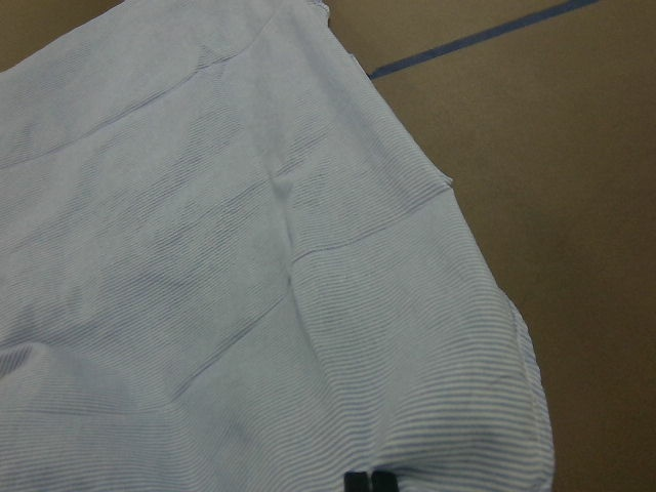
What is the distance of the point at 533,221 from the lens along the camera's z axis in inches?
12.19

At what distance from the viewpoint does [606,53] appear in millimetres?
347

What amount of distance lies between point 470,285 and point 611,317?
0.420 ft

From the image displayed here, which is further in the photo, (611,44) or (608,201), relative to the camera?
(611,44)

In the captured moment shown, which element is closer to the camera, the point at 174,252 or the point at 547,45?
the point at 174,252

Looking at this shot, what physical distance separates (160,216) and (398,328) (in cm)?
21.5

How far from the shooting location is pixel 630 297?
10.96 inches

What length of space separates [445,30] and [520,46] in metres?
0.062

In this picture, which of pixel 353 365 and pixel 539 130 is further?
pixel 539 130

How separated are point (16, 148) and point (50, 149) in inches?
1.70

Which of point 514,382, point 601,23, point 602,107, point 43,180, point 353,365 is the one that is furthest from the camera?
point 43,180

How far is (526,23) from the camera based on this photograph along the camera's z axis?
1.228 feet

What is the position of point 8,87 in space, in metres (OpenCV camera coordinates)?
(-0.330, -0.162, 0.486)

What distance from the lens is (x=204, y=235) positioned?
1.094 ft

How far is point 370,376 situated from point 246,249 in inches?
5.66

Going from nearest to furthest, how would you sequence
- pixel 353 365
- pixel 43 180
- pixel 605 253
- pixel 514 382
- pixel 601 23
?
pixel 514 382, pixel 353 365, pixel 605 253, pixel 601 23, pixel 43 180

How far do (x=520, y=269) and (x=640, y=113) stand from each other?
0.141m

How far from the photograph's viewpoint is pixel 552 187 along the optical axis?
0.316 m

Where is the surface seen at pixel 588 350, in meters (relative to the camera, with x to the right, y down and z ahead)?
(0.150, 0.061, 0.273)

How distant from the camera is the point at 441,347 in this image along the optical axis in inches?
7.22

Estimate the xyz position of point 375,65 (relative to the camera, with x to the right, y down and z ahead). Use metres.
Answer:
(0.038, -0.149, 0.393)

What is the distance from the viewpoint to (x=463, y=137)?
0.346 meters

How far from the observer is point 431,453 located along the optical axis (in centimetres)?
15.7
